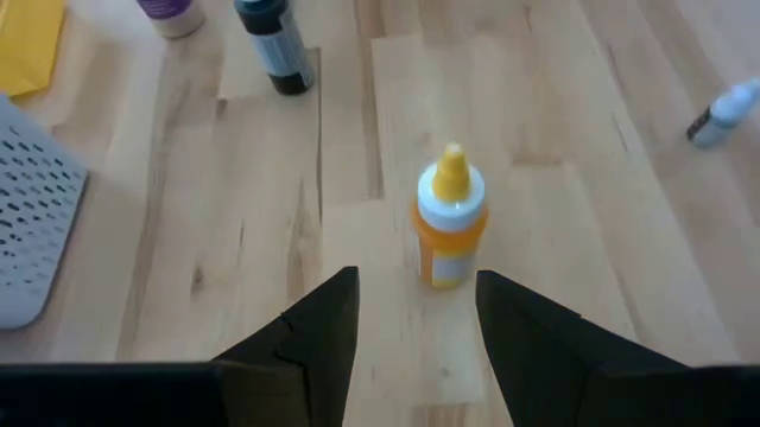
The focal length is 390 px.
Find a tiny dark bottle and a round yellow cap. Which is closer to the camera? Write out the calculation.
Tiny dark bottle: pixel (267, 19), depth ~ 24.9 cm
Round yellow cap: pixel (453, 173), depth ~ 13.9 cm
Comparison: 13.9 < 24.9
Closer: round yellow cap
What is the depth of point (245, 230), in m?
0.262
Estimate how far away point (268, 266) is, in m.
0.249
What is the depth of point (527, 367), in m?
0.076
